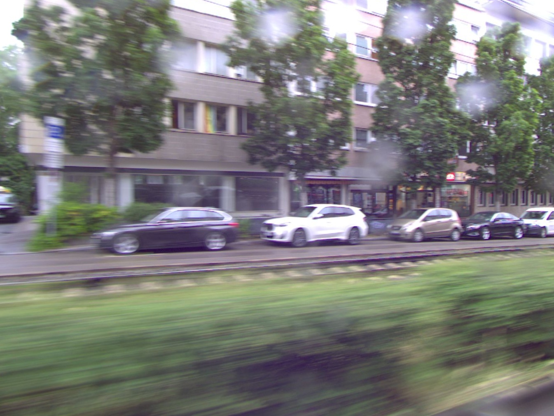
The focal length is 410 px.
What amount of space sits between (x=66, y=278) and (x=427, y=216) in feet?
50.6

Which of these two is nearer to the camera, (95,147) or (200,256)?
(200,256)

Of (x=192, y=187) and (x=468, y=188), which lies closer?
(x=192, y=187)

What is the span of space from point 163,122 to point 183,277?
9.81 meters

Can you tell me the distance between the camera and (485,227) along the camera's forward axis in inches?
814

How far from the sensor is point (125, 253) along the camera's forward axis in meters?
12.5

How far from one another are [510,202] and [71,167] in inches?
1308

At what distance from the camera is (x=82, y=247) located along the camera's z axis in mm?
13634

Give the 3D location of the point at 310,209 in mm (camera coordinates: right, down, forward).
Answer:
(1336, 54, 15827)

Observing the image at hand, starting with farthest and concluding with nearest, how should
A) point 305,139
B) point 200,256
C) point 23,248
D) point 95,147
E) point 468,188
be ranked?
point 468,188 → point 305,139 → point 95,147 → point 23,248 → point 200,256

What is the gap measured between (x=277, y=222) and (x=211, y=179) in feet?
64.5

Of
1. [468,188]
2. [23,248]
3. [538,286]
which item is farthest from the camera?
[468,188]

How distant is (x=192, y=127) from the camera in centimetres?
2065

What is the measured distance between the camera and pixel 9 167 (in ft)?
117

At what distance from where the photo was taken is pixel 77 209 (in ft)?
46.0

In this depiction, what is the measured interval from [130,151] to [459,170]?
78.2 feet

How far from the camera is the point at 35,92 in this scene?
14.1 metres

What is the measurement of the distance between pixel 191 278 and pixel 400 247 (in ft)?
28.9

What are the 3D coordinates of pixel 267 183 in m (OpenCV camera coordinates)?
(-0.57, -1.40, 24.54)

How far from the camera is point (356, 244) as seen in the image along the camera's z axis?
1592 centimetres

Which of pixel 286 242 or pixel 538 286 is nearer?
pixel 538 286

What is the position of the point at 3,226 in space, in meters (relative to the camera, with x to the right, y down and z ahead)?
(-13.23, 0.86, 20.44)

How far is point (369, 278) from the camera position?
8.59 metres
